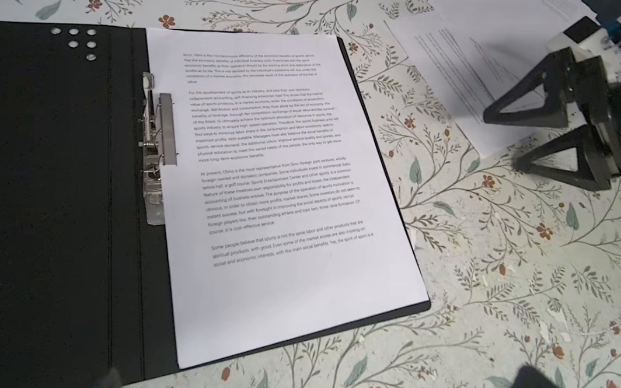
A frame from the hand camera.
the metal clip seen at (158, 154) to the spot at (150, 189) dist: 0.03 m
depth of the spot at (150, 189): 0.32 m
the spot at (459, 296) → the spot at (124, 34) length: 0.40 m
